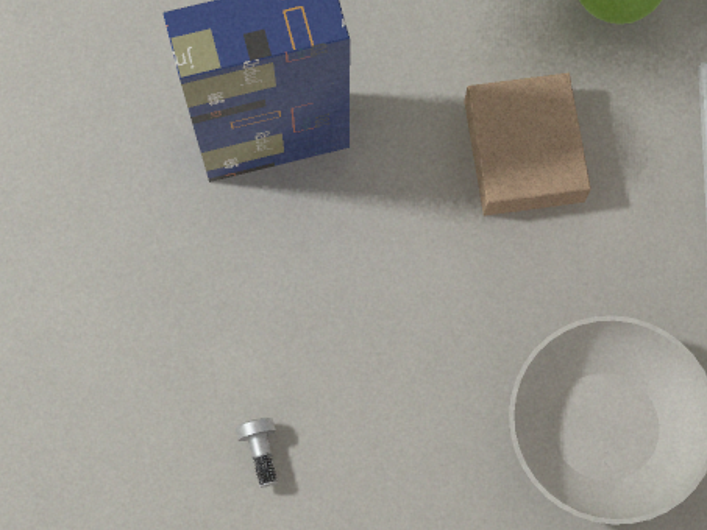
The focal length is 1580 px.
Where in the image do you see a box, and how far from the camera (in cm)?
[526, 144], 96.5 cm

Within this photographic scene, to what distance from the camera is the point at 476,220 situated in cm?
98.4

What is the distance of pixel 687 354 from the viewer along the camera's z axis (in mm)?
926

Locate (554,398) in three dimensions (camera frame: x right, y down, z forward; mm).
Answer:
(121, 81, 951)

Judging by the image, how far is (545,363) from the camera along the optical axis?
94.1cm

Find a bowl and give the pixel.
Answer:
(614, 420)

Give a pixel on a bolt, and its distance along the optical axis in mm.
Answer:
(259, 448), 931 mm

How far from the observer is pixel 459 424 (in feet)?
3.123

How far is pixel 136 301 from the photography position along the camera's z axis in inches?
38.20

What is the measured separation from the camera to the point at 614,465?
0.942 metres

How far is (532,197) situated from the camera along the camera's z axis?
0.958 meters

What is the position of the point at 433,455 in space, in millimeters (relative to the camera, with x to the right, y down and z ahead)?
(48, 115, 947)

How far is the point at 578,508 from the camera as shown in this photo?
91.1cm
